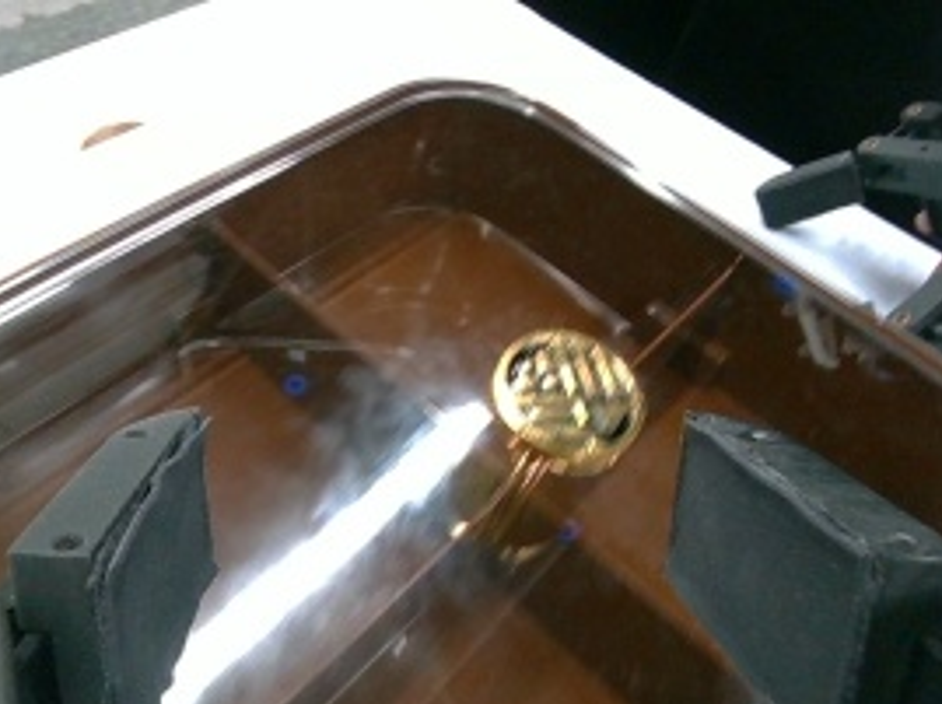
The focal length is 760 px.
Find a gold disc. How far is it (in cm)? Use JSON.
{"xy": [569, 404], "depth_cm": 16.1}
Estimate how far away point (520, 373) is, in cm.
16.6
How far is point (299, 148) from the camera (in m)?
0.254
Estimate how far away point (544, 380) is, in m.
0.164
